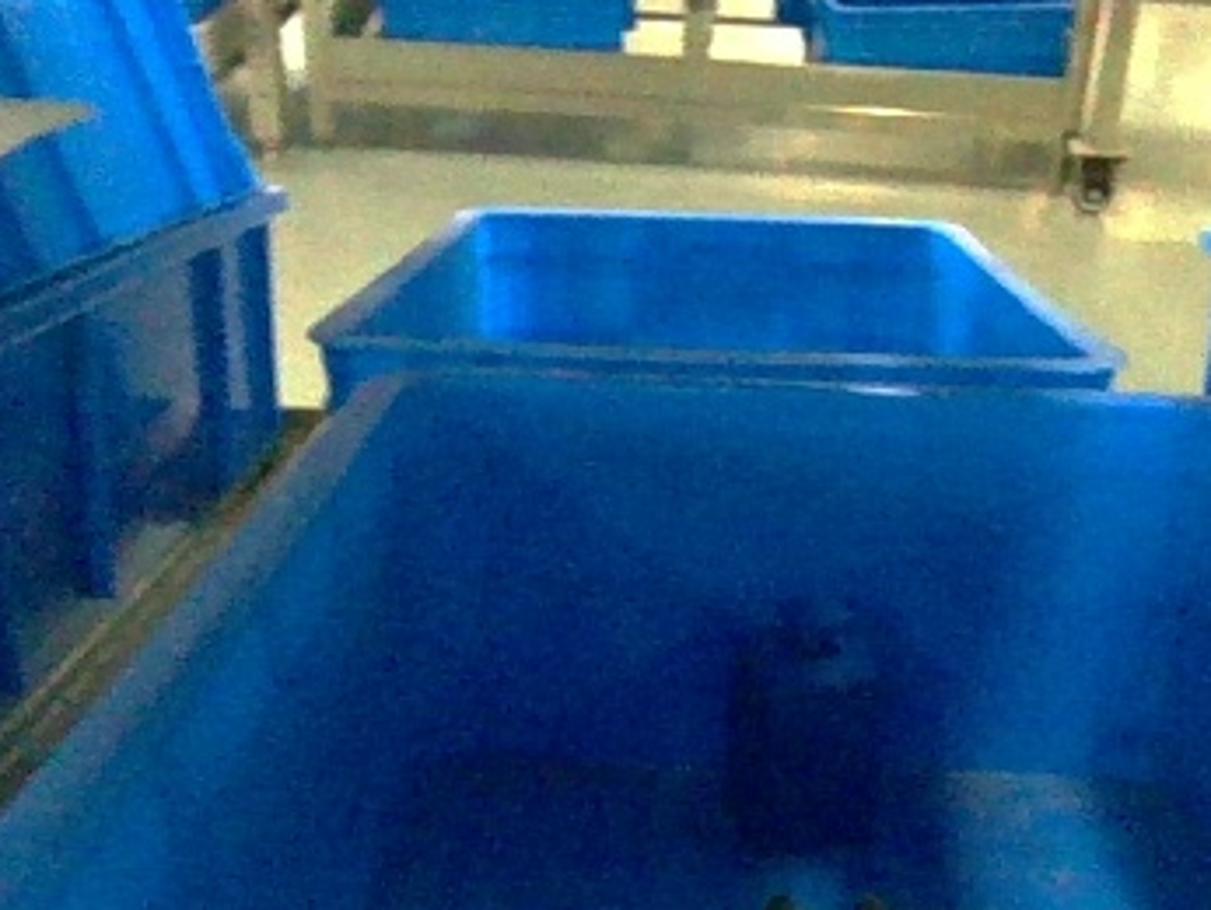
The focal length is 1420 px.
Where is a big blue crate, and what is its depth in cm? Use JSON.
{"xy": [519, 288], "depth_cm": 93.6}
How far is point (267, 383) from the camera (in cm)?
90.1
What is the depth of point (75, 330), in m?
0.620
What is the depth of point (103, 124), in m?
0.683
